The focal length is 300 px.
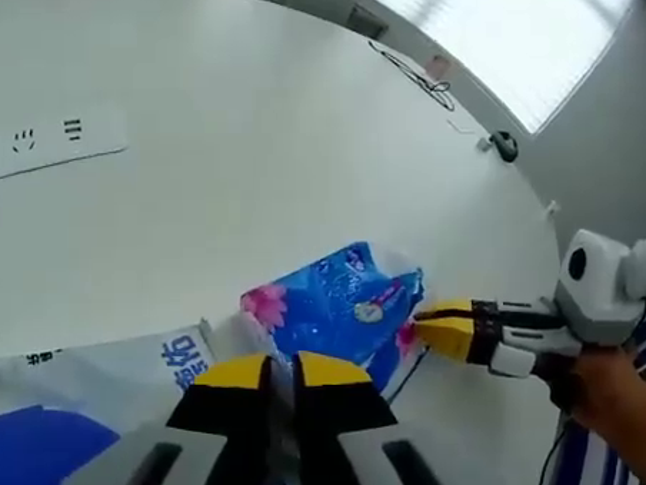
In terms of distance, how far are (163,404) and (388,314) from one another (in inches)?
5.04

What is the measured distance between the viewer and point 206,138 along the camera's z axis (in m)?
0.225

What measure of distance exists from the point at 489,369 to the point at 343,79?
0.506 m

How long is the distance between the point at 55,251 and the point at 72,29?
0.329 meters

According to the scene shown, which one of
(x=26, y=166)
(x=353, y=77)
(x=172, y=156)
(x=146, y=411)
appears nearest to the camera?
(x=146, y=411)

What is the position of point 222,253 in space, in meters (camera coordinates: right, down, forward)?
(-0.062, 0.008, 0.179)

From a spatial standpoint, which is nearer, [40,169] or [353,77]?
[40,169]

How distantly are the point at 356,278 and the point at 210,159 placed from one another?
0.461ft

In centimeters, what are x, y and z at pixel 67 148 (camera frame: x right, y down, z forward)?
(-17.6, -6.4, 14.6)

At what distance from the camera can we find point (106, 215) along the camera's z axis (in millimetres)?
145

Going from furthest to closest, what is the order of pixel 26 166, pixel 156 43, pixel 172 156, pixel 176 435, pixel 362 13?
pixel 362 13 → pixel 156 43 → pixel 172 156 → pixel 26 166 → pixel 176 435

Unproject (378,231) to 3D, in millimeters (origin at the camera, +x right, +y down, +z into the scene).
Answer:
(52, -10, 280)

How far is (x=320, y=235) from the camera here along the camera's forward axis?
0.772ft

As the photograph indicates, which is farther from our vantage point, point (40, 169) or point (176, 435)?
point (40, 169)

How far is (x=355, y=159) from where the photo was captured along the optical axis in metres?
0.333

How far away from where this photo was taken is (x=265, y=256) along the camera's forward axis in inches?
7.71

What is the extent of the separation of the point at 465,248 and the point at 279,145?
0.271m

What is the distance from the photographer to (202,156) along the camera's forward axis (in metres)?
0.212

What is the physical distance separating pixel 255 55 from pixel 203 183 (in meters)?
0.289

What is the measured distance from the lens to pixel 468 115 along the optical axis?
123.1 centimetres

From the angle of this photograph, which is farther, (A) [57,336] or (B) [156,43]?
(B) [156,43]

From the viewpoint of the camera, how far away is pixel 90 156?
0.155m

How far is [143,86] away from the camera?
0.217m
